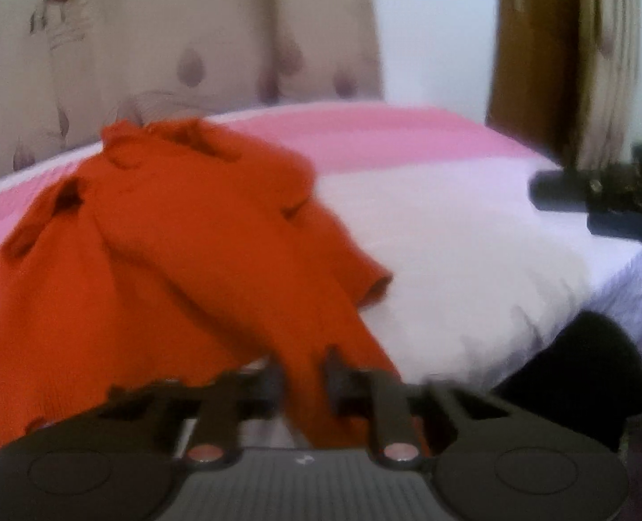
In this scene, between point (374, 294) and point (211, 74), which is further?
point (211, 74)

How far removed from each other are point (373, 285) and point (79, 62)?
63.2cm

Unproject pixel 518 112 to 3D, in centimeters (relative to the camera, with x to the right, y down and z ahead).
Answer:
(69.6, -52.7, 94.6)

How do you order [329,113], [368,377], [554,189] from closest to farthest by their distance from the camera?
[368,377], [554,189], [329,113]

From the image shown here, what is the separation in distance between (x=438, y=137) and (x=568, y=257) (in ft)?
1.075

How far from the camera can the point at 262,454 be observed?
0.190 feet

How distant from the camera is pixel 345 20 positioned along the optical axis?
567 millimetres

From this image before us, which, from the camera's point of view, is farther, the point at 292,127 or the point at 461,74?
the point at 461,74

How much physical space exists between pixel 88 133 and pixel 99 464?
0.670 metres

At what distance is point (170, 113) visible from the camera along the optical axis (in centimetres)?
56.9

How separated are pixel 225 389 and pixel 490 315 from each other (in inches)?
7.81

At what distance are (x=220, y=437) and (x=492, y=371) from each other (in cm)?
19.0

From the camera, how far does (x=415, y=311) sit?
219 millimetres

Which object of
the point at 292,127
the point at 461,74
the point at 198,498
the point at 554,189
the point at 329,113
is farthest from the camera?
the point at 461,74

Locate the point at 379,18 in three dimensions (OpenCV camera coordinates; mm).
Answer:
(139, -550, 606)

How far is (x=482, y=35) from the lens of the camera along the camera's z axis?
72.1 cm

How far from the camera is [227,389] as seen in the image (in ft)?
0.276

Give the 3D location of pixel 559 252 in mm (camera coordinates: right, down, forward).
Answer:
(246, -11, 281)

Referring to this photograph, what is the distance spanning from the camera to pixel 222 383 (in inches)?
3.47

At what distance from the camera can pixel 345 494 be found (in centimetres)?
4.7

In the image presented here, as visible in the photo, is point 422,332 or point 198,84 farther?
point 198,84

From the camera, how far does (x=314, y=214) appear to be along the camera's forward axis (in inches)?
11.45

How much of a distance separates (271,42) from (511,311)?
62.5cm
